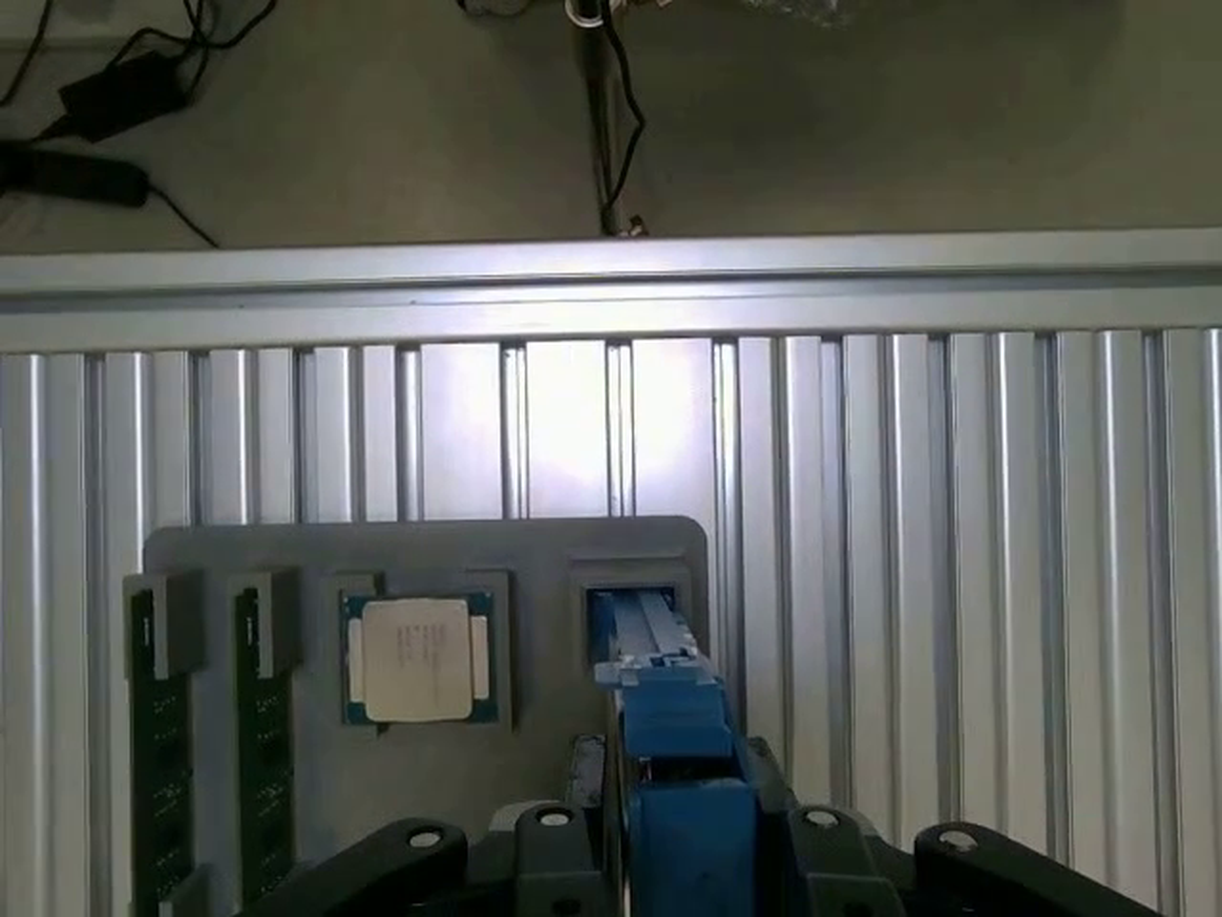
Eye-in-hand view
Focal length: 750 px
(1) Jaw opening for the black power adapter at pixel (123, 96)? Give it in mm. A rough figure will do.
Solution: 89
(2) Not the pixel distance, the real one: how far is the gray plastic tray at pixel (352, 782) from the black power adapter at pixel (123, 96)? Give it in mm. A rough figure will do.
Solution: 1253
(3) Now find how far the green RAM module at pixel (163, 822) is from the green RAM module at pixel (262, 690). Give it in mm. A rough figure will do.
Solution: 58
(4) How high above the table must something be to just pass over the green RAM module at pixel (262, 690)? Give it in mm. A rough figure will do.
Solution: 32
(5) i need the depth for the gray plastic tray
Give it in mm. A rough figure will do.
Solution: 268
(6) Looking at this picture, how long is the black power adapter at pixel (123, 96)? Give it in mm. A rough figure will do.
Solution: 188
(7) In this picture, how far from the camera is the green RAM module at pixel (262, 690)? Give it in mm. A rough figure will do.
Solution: 252
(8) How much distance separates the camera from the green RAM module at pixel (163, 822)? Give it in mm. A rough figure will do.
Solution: 253
